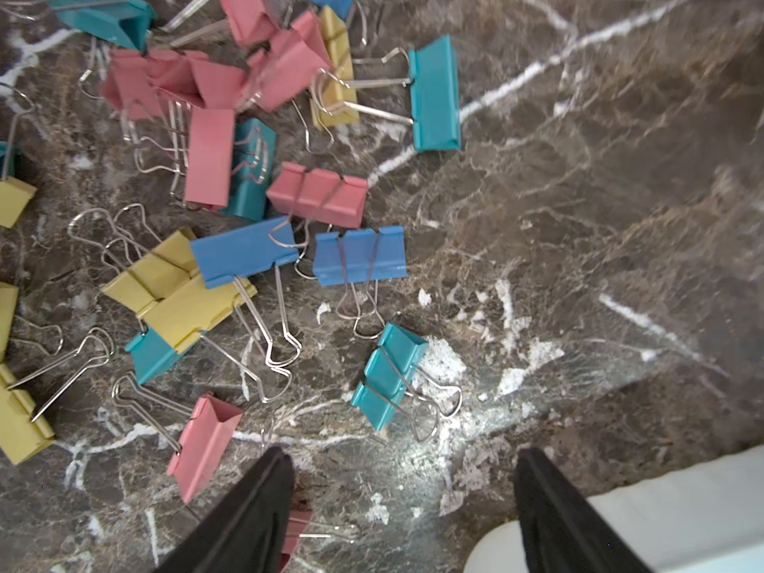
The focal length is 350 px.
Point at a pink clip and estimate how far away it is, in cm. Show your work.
Position in the image: (205, 446)
Edge pixels: (179, 440), (220, 459)
Size in the image = sqrt((220 - 179)^2 + (459 - 440)^2) = 45 px
Real size ≈ 2.8 cm
Distance = focal length * real size / size in the image = 350 * 2.8 / 45 = 21.8 cm
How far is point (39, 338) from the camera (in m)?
0.22
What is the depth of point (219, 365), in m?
0.22
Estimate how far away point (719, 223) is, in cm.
19.5
